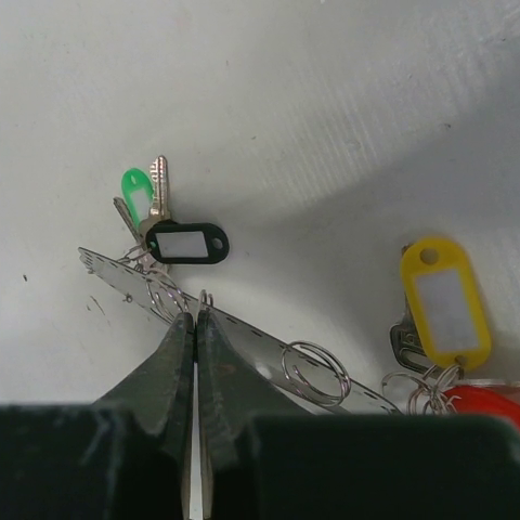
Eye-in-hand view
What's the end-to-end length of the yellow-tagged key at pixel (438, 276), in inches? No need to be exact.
Probably 2 inches.

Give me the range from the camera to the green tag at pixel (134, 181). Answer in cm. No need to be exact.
Close to 25 centimeters.

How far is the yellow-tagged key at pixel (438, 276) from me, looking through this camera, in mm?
The depth is 163 millimeters.

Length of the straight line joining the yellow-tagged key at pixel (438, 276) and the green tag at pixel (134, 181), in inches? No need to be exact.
6 inches or so.

